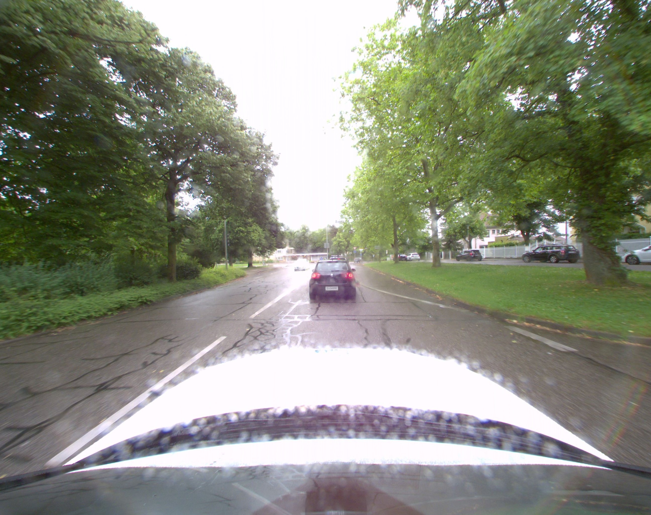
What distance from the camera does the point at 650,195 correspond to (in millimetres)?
18697

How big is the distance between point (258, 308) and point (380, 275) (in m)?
15.3

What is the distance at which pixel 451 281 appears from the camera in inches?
475

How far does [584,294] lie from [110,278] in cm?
1524

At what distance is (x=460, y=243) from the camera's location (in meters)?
49.3

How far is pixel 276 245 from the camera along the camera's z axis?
1822 inches

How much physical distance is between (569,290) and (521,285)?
149 centimetres

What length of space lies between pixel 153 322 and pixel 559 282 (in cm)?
1256

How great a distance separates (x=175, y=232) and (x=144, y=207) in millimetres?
3595

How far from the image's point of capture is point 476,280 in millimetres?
11490

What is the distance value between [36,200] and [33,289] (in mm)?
9768

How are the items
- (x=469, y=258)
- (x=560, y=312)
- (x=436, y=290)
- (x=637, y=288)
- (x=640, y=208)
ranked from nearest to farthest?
(x=560, y=312) < (x=637, y=288) < (x=436, y=290) < (x=640, y=208) < (x=469, y=258)

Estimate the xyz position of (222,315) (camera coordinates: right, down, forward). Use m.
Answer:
(-2.98, 1.62, 6.75)

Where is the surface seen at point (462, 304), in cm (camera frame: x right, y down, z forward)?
(423, 153, 781)

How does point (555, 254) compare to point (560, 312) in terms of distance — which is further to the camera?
point (555, 254)

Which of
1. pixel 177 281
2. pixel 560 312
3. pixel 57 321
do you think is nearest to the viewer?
pixel 560 312

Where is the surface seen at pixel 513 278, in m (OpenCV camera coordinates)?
(7.88, 0.96, 10.42)

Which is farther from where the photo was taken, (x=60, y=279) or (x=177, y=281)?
(x=177, y=281)

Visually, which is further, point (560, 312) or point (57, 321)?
point (57, 321)

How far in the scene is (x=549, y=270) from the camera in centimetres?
1249

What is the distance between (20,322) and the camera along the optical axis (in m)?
5.64

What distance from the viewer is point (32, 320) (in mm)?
5825

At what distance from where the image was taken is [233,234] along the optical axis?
107ft
